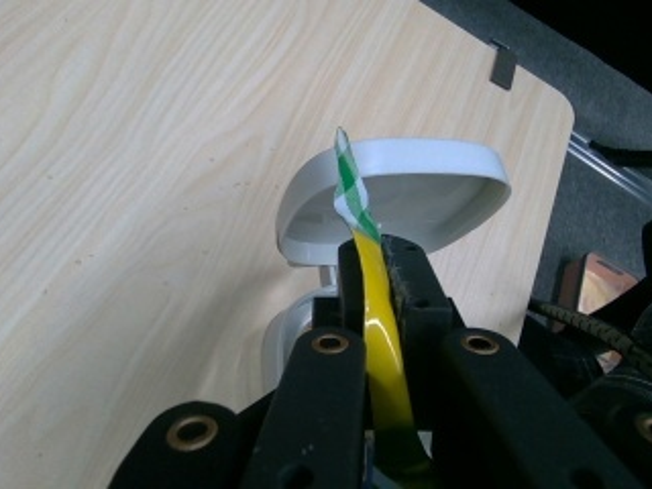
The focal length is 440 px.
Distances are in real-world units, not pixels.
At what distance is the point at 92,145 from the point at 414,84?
0.25 m

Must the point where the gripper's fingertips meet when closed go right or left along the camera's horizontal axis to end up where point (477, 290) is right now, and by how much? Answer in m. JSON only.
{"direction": "right", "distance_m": 0.100}

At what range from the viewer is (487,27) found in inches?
53.11

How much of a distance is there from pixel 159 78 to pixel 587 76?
1547mm

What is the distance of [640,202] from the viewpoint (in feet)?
4.25

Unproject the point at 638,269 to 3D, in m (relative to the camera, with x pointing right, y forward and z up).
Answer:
(0.880, 1.211, -0.072)

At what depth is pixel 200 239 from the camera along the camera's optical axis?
0.926ft

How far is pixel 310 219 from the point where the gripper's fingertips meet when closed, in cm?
4.6

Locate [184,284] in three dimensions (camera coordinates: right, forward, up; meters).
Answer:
(-0.086, 0.271, -0.024)

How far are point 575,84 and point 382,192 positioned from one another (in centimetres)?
155.7

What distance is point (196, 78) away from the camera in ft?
1.04

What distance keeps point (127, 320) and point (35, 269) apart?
0.190 ft

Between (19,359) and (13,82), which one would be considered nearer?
(19,359)

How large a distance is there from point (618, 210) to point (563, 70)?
49.4cm

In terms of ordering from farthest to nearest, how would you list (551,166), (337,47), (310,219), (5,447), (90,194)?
(551,166) > (337,47) > (90,194) > (5,447) > (310,219)

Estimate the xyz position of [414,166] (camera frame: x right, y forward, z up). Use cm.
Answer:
(2.4, 12.1, 2.2)

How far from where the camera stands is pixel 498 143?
1.235 ft

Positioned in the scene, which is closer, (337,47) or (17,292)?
(17,292)

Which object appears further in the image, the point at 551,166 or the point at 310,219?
the point at 551,166

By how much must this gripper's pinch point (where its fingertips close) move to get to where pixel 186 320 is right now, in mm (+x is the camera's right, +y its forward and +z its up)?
(-95, 151, -38)

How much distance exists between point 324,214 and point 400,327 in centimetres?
7.5

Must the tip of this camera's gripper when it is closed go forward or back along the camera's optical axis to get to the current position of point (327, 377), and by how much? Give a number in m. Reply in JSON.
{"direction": "back", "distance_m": 0.049}

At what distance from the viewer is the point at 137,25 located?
1.047ft

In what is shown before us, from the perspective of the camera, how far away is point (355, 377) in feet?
0.21

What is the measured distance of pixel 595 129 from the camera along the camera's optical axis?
135.7 centimetres

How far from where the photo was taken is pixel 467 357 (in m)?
0.07

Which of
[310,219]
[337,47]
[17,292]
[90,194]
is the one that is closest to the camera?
[310,219]
